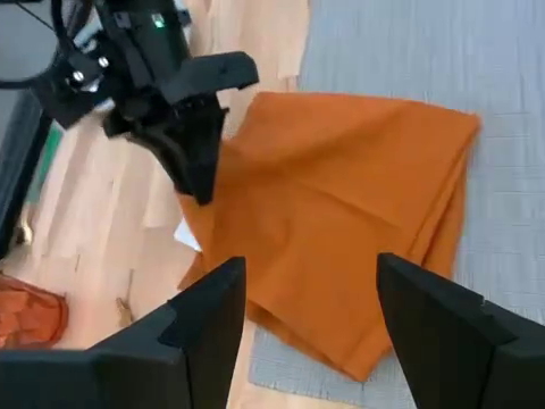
How far apart are the jaw tips and the napkin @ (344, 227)? Answer in millimetres. Leave out the unit.
221
